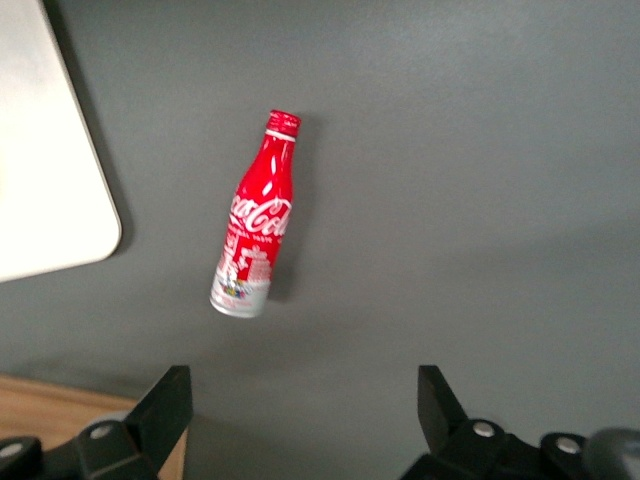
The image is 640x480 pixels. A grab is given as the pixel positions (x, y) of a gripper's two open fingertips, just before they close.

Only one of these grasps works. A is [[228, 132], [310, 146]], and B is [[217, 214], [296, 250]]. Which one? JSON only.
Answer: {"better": "B", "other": "off_balance"}

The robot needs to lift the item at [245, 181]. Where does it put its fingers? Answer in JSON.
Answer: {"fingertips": [[224, 203], [299, 226]]}

